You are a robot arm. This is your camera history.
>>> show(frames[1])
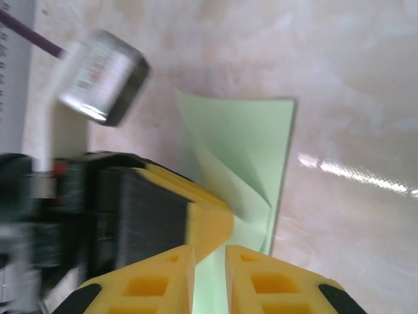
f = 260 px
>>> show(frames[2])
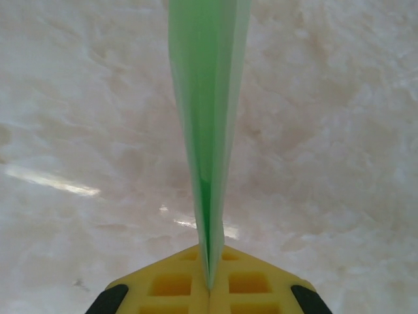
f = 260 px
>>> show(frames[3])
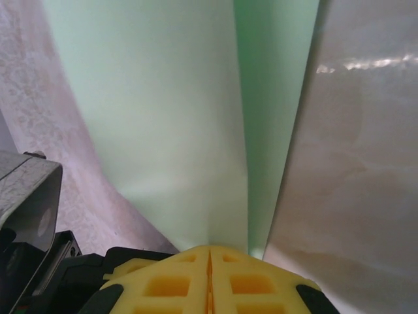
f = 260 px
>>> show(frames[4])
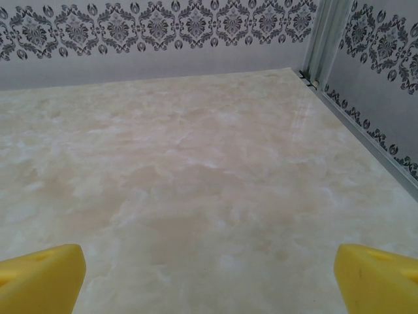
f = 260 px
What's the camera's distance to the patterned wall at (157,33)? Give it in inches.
15.5
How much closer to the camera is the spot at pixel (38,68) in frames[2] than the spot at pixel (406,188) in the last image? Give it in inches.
2.4
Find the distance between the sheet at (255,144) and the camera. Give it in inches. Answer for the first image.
6.3
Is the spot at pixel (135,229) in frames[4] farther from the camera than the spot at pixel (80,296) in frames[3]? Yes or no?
Yes.
